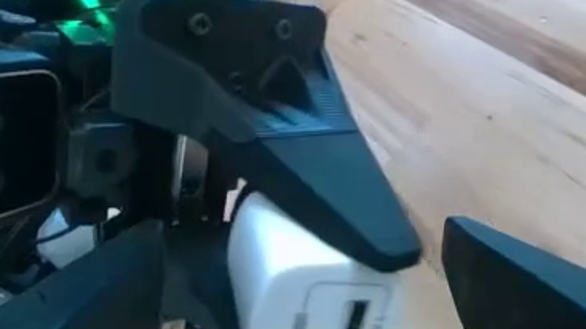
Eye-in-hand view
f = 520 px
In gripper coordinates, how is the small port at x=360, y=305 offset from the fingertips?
0.7 centimetres to the right; 0.5 centimetres down; 1.6 centimetres back
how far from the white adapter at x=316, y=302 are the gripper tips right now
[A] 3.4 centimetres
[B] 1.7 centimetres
B
